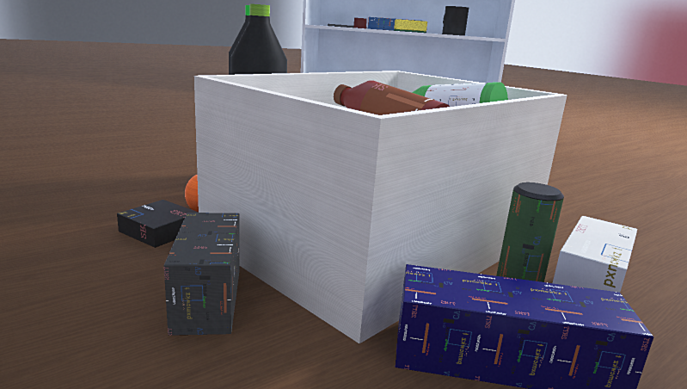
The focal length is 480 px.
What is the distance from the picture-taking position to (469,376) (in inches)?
16.94

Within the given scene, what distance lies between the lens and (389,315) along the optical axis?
1.624ft

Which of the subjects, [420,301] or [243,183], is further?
[243,183]

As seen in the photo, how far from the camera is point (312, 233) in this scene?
19.22 inches

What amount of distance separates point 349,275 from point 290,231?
90mm

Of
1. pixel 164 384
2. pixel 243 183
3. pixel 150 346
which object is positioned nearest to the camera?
pixel 164 384

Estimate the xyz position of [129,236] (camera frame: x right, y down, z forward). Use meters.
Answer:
(-0.291, 0.057, 0.656)

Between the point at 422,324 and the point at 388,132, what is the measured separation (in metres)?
0.17

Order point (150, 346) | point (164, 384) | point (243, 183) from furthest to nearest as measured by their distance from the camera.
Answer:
1. point (243, 183)
2. point (150, 346)
3. point (164, 384)

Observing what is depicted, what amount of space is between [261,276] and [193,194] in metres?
0.21

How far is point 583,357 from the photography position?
408mm

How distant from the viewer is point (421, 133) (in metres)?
0.45

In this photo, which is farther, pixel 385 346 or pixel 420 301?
pixel 385 346

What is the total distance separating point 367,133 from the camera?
0.41 metres

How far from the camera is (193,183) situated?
0.72 meters

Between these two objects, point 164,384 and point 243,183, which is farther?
point 243,183

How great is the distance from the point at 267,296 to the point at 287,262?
0.05 meters

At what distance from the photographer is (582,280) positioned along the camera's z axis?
508 mm

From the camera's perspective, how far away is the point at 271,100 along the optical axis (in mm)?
494

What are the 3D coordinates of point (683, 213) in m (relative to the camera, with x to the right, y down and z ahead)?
(0.639, 0.036, 0.912)

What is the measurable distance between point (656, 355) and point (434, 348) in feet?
0.80

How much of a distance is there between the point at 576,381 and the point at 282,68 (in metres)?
0.57

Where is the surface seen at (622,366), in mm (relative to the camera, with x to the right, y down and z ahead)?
(233, 143, 405)
